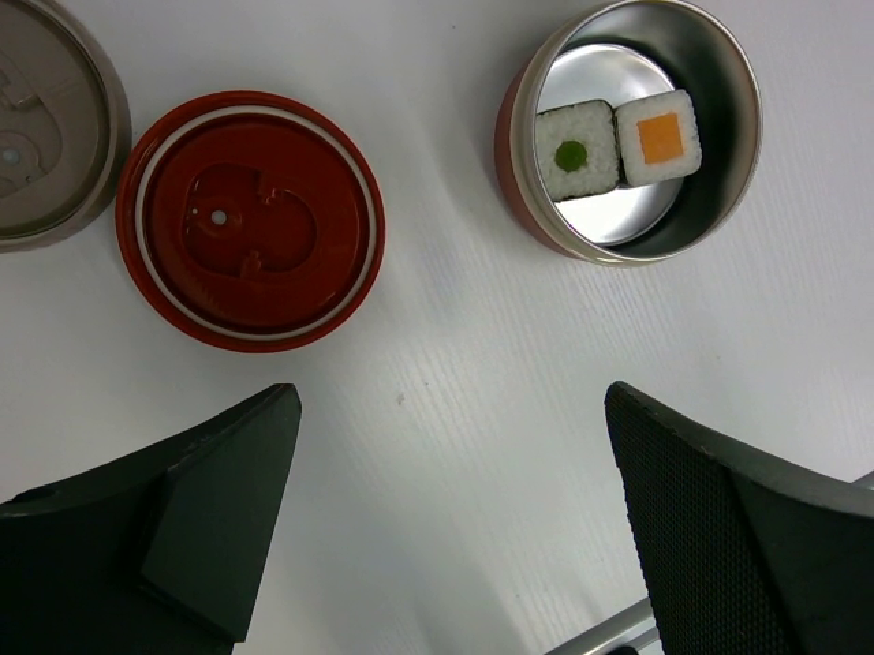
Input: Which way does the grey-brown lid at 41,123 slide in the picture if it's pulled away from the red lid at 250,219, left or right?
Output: Left
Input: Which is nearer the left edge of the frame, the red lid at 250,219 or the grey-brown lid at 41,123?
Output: The grey-brown lid
